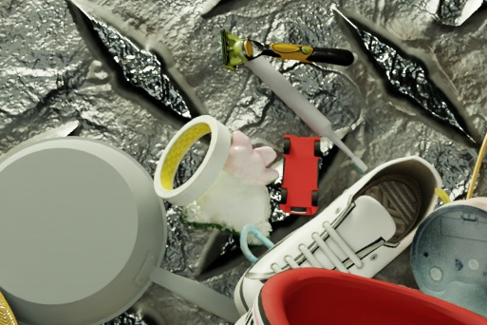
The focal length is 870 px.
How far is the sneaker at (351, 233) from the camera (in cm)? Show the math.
Edge pixels: (241, 312), (432, 165)
Real span across the line of sight ~ 23.1 cm
Apparent span = sqrt((432 - 241)**2 + (312 - 165)**2) = 241 px
Distance = focal length * real span / apparent span = 870 * 23.1 / 241 = 83.4 cm
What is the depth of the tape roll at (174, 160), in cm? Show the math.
Edge pixels: (217, 120), (167, 201)
Real span across the line of sight ~ 9.4 cm
Apparent span = sqrt((217 - 167)**2 + (201 - 120)**2) = 95 px
Distance = focal length * real span / apparent span = 870 * 9.4 / 95 = 86.1 cm
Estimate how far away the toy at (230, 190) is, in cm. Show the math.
Edge pixels: (246, 135), (224, 229)
Real span across the line of sight ~ 9.8 cm
Apparent span = sqrt((246 - 224)**2 + (229 - 135)**2) = 97 px
Distance = focal length * real span / apparent span = 870 * 9.8 / 97 = 87.9 cm
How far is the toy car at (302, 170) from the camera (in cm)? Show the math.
Edge pixels: (303, 136), (297, 215)
Real span across the line of sight ~ 8.1 cm
Apparent span = sqrt((303 - 297)**2 + (215 - 136)**2) = 79 px
Distance = focal length * real span / apparent span = 870 * 8.1 / 79 = 89.2 cm
